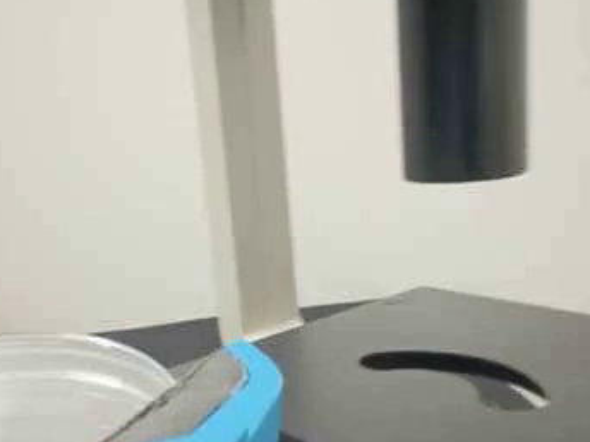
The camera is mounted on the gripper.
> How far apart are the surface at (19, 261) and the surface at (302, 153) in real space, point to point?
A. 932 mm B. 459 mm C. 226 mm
B
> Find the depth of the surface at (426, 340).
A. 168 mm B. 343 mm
B
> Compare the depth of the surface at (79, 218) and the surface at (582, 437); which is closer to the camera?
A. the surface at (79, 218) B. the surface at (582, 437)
B
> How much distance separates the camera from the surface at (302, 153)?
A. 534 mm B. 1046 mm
B
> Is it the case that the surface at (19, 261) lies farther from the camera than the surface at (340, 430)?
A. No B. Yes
B
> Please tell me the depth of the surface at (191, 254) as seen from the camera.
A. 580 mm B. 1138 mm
B
